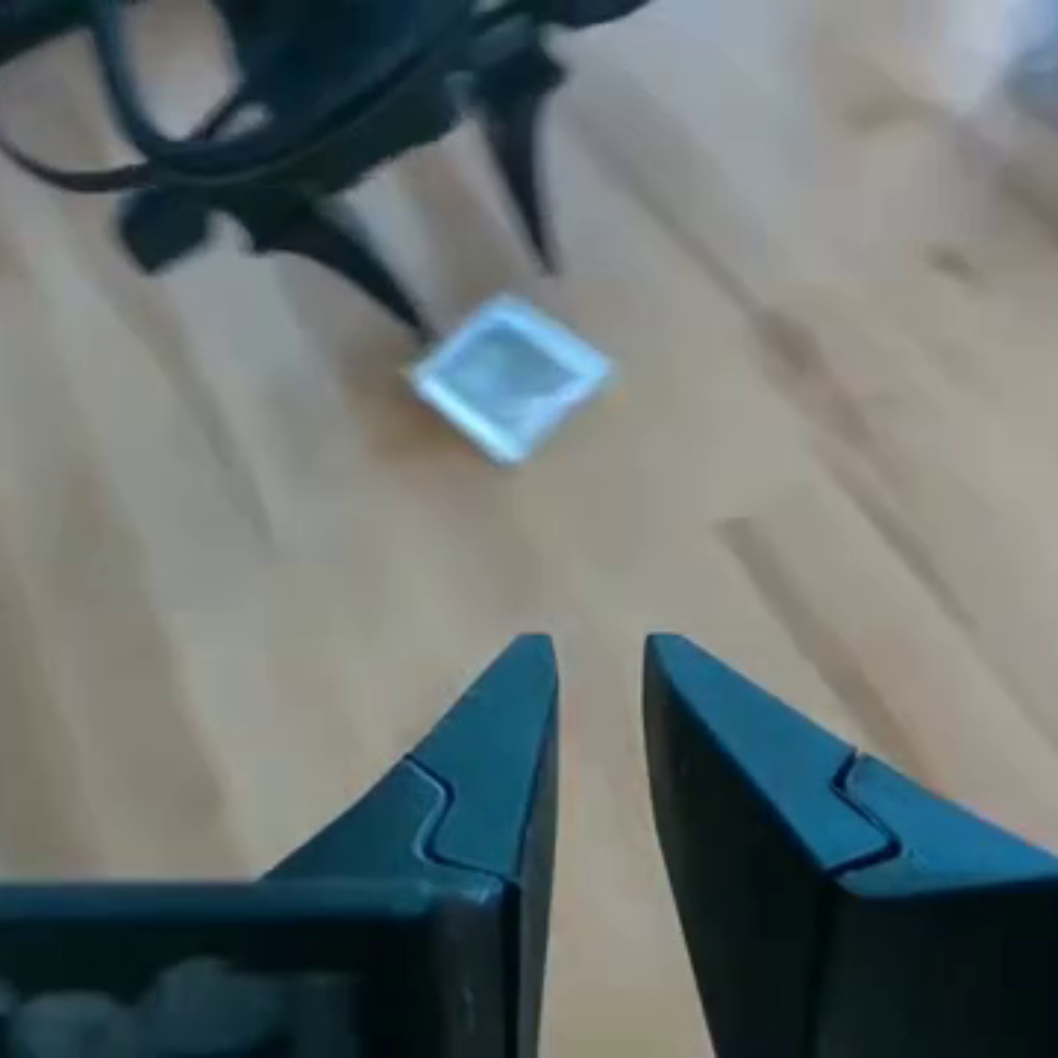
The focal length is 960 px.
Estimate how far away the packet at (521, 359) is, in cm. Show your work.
True span: about 5.6 cm
Edge pixels: (457, 424), (561, 320)
Apparent span = sqrt((561 - 457)^2 + (424 - 320)^2) = 147 px
Depth = focal length * true span / apparent span = 960 * 5.6 / 147 = 36.6 cm
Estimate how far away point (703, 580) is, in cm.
30.3
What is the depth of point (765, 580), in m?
0.300
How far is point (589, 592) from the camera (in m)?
0.308
